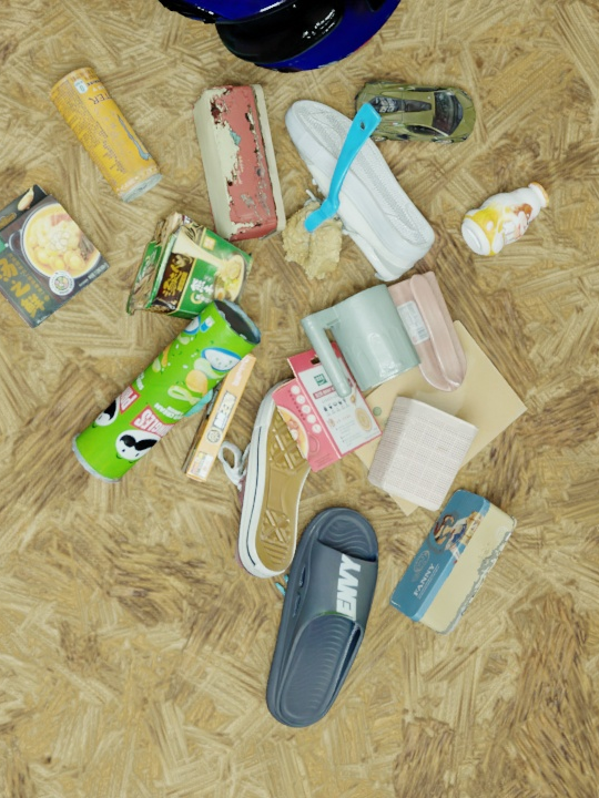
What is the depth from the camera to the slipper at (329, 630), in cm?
118.6
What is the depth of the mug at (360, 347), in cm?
118.5
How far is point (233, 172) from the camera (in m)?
1.121
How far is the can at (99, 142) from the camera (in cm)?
114.8
